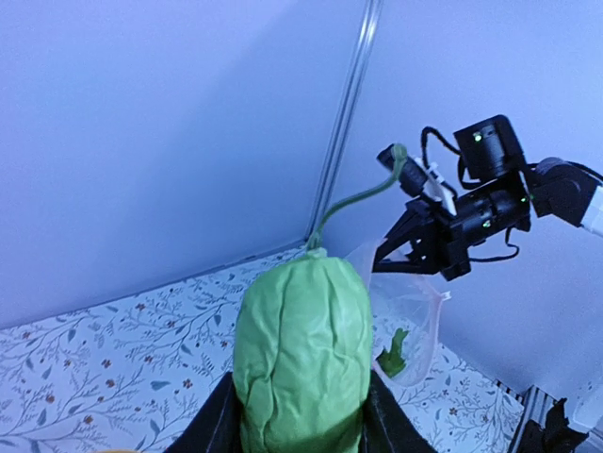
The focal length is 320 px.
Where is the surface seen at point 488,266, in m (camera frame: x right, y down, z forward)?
(0.414, 0.096, 0.613)

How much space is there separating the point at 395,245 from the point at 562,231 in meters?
0.45

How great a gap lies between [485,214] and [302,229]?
63.9 cm

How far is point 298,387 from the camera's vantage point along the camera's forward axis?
68 millimetres

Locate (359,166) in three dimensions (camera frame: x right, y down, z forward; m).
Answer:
(0.155, -0.142, 0.803)

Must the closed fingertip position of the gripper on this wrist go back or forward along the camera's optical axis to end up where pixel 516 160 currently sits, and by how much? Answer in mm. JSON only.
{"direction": "forward", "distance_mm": 198}

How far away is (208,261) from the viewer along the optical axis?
0.71 metres

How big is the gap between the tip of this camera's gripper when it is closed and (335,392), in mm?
28

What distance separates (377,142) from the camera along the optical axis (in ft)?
2.47

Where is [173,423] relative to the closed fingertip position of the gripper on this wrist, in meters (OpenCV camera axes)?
(-0.181, 0.239, 0.287)

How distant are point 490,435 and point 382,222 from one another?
550 mm

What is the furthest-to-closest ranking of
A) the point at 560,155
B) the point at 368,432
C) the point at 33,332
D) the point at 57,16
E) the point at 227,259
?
the point at 227,259
the point at 560,155
the point at 33,332
the point at 57,16
the point at 368,432

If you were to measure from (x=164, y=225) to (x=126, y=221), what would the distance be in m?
0.08

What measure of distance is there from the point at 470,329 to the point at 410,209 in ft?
1.64

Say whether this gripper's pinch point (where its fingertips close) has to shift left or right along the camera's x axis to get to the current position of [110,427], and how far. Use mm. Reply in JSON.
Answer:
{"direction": "left", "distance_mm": 267}

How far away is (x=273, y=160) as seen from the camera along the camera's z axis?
2.326ft

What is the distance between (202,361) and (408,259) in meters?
0.38

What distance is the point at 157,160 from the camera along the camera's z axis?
0.51m

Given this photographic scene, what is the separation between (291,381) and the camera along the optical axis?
0.07 m

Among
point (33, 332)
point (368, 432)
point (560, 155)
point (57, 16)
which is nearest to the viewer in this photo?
point (368, 432)

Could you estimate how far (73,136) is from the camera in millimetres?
389

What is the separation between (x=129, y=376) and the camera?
16.72 inches

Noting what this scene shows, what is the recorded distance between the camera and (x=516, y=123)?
51.6 cm

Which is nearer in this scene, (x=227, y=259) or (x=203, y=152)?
(x=203, y=152)

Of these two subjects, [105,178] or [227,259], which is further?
[227,259]

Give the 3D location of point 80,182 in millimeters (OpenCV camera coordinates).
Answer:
(-347, -63, 429)

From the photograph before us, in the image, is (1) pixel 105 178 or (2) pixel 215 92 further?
(2) pixel 215 92
